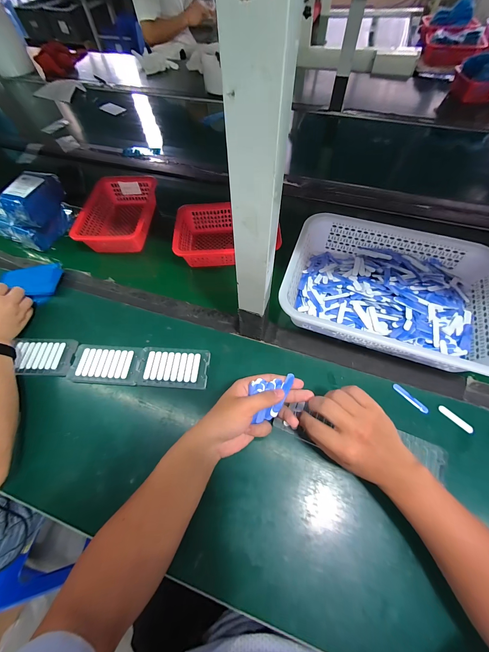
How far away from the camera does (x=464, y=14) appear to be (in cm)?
111.8

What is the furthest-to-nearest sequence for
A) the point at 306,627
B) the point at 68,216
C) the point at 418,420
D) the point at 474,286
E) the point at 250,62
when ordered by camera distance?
1. the point at 68,216
2. the point at 474,286
3. the point at 418,420
4. the point at 306,627
5. the point at 250,62

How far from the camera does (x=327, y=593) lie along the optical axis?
12.16 inches

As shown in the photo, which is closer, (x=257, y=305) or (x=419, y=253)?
(x=257, y=305)

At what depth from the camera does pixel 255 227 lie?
9.85 inches

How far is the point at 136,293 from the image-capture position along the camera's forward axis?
21.22 inches

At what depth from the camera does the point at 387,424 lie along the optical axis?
30.9cm

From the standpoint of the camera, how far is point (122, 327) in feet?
1.639

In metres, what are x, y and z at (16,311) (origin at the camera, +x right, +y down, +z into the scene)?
(-0.420, -0.027, 0.461)

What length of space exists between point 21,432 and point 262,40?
586 millimetres

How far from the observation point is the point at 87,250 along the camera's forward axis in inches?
24.70

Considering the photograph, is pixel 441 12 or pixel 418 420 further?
pixel 441 12

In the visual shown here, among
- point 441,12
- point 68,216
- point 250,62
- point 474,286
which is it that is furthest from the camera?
point 441,12

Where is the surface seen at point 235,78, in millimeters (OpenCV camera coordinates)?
(-6, -156, 158)

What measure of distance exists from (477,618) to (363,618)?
0.381ft

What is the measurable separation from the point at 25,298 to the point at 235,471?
50.6 centimetres

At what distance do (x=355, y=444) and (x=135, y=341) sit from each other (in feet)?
1.320

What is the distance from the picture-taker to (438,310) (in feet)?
1.489

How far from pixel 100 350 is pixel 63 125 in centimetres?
98.2

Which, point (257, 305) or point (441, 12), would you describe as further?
point (441, 12)

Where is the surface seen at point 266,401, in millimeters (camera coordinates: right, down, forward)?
(29, 99, 326)

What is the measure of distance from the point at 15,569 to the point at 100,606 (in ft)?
1.914

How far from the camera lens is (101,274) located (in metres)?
0.688
